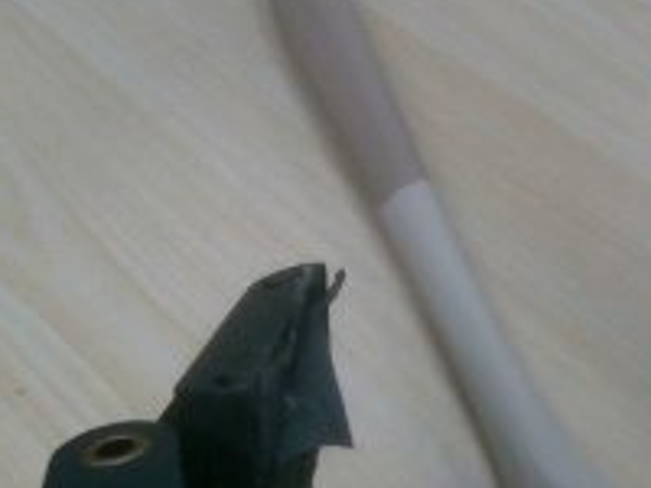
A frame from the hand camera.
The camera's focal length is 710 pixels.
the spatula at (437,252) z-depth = 18.4 centimetres.
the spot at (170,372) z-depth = 17.4 centimetres.
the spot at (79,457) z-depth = 6.7 centimetres.
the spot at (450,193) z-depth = 19.6 centimetres.
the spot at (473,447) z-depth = 15.4 centimetres.
